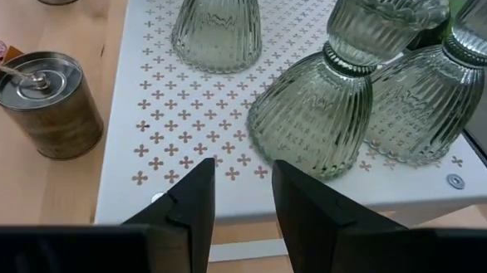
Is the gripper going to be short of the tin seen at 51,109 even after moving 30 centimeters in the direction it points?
No

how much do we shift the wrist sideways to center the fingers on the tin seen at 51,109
161 millimeters to the left

